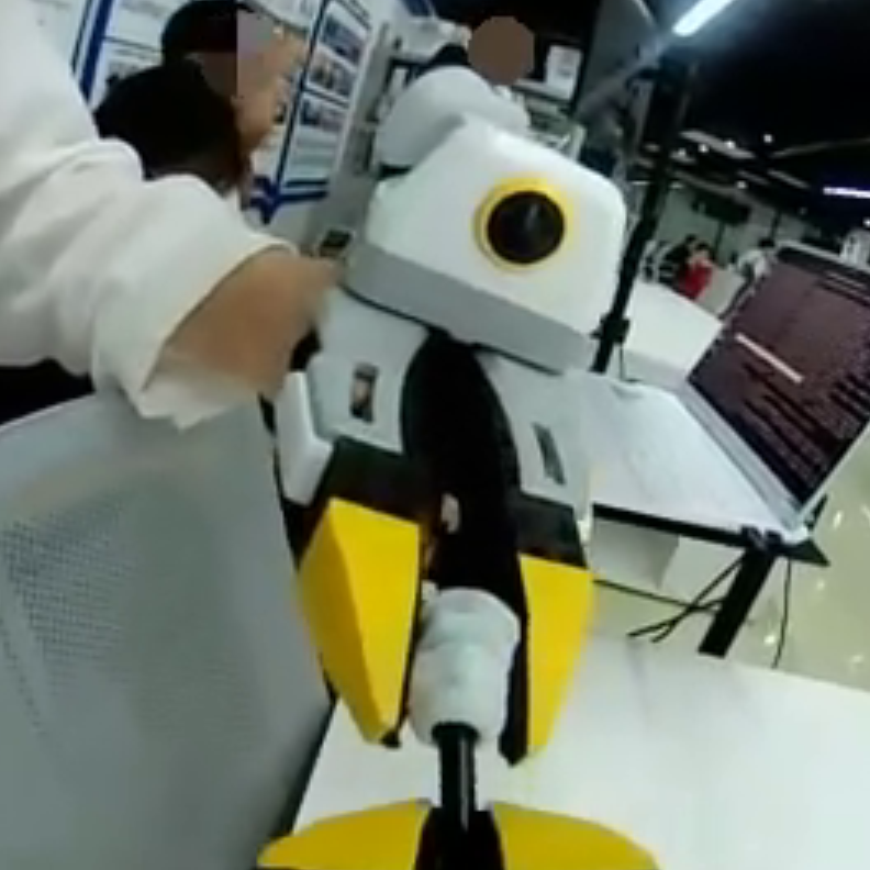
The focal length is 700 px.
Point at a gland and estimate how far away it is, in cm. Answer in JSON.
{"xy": [456, 667], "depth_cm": 12.5}
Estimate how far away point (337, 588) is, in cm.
13.7
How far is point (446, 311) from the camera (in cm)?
20.1
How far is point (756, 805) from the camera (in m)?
0.458
